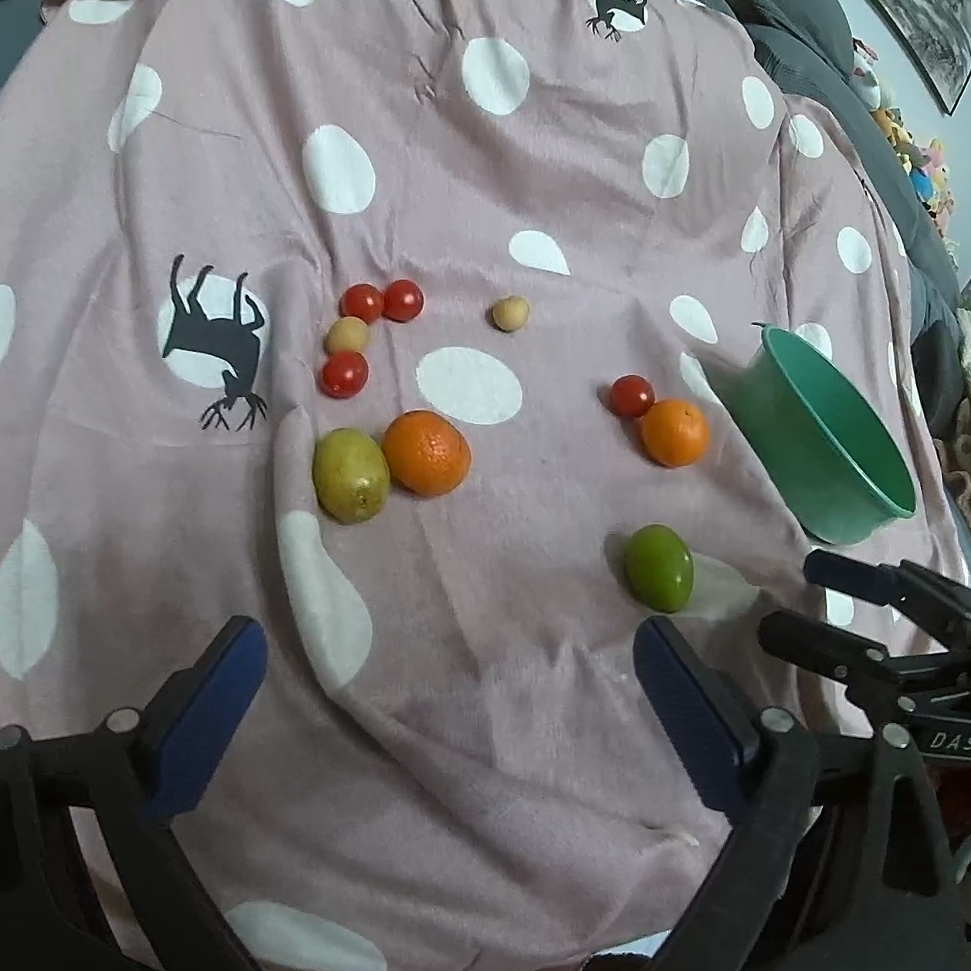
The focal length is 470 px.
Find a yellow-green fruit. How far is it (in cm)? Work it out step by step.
Location: (350, 468)
Edges: (340, 428), (361, 521)
Size in the image = √((361 − 340)² + (521 − 428)²) = 95 px
Actual size ≈ 4.2 cm
Depth = focal length × actual size ÷ size in the image = 470 × 4.2 ÷ 95 = 20.8 cm
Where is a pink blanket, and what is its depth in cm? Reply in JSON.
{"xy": [448, 788], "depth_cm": 12.4}
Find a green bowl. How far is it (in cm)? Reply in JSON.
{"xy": [834, 464], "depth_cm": 24.1}
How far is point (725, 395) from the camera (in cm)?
36.2
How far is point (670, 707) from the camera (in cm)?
8.7
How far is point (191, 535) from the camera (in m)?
0.18
